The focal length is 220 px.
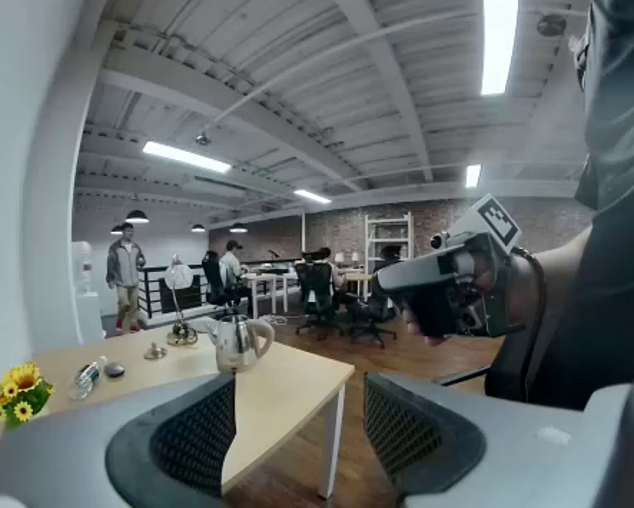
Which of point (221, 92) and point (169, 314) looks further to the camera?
point (169, 314)

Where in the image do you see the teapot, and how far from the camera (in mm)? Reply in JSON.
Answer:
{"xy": [238, 341], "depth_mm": 658}

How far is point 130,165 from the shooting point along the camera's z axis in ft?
10.18

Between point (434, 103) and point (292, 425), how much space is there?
325.5 centimetres

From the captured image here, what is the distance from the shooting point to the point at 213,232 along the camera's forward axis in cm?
564.1

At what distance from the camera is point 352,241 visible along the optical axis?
212.02 inches

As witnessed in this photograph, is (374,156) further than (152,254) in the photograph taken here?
No

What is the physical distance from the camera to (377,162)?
13.469 feet

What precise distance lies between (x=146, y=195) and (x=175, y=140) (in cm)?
231.1

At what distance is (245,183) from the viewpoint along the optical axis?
440.5cm

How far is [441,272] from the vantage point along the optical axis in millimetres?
197

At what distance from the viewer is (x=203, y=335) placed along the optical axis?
92.7 centimetres

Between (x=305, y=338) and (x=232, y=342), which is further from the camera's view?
(x=305, y=338)

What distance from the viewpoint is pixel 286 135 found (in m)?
2.74

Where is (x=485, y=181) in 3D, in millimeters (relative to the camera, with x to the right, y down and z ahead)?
(3536, -1572, 3915)

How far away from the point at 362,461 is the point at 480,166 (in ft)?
12.12

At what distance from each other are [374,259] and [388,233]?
2.262 feet

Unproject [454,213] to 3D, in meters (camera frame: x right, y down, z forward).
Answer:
(3.000, -0.909, 4.384)
